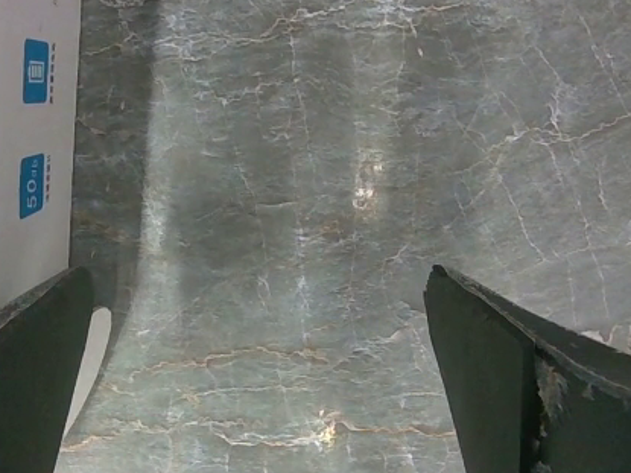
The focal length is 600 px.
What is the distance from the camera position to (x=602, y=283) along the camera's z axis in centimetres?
19.5

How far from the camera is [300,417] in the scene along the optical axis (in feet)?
0.665

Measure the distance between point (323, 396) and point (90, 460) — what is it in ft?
0.276

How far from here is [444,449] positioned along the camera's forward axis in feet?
0.679

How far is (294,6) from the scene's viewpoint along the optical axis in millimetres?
171

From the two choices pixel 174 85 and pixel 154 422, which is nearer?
pixel 174 85

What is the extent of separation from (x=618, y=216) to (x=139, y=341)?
156mm

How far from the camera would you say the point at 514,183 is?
0.186 meters

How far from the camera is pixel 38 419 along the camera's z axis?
0.113 m

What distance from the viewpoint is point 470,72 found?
177 mm

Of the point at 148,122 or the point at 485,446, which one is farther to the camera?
the point at 148,122

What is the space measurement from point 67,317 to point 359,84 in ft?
0.344

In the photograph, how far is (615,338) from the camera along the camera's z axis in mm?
199

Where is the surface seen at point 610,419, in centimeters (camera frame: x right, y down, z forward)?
(3.6, 2.2, 7.7)

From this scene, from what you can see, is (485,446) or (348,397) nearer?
(485,446)

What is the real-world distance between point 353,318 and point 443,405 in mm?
42

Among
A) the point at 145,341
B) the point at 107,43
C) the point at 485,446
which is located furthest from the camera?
the point at 145,341

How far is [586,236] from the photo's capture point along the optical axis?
19.1cm

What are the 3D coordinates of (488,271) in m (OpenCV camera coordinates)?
(0.054, 0.011, 0.192)

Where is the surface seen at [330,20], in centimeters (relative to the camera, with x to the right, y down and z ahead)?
(0.4, -6.4, 17.2)

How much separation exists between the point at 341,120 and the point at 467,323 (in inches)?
3.11

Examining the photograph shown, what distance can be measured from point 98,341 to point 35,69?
9.1cm

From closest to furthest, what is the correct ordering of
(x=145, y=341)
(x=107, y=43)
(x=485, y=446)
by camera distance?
1. (x=485, y=446)
2. (x=107, y=43)
3. (x=145, y=341)
